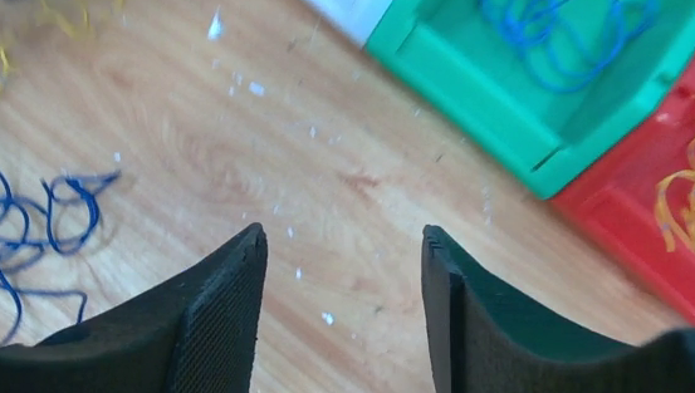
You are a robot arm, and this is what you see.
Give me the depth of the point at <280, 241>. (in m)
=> 0.277 meters from the camera.
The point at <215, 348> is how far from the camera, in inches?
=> Close to 3.9 inches.
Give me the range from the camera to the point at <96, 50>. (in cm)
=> 28.6 centimeters or so.
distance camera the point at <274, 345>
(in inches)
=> 10.5 inches, roughly.
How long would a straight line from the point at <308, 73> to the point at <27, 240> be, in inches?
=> Looks like 6.4 inches.
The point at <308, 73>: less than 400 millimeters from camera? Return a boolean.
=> True
